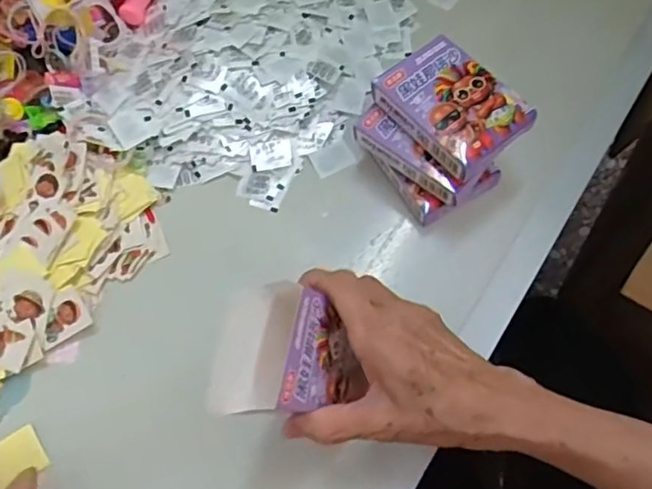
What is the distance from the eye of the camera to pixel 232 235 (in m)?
0.450

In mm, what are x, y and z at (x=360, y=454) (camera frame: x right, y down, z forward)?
(23, 140, 393)

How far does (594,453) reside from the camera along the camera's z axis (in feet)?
1.019

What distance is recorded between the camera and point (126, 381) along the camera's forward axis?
17.04 inches

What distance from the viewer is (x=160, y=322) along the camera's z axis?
1.434 ft

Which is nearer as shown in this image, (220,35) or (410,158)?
(410,158)

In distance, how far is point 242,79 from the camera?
46.6 cm

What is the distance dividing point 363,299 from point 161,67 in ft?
0.889

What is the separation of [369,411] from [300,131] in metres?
0.237

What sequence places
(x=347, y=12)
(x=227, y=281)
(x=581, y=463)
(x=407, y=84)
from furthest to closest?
(x=347, y=12)
(x=227, y=281)
(x=407, y=84)
(x=581, y=463)

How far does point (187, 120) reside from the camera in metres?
0.465

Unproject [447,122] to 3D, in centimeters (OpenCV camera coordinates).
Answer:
(8.0, -8.0, 38.8)

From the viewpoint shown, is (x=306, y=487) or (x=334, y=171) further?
(x=334, y=171)

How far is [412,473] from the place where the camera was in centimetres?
37.8

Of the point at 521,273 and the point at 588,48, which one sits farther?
the point at 588,48

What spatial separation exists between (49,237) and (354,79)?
0.860 ft

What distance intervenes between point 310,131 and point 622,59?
0.271 m

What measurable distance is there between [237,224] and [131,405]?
0.151m

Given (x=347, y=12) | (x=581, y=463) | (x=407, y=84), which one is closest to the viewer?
(x=581, y=463)

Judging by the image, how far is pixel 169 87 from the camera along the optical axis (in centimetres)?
46.6

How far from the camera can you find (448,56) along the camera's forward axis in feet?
1.341

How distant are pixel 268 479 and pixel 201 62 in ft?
1.041

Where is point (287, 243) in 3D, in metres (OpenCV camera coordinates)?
(-0.029, -0.001, 0.451)
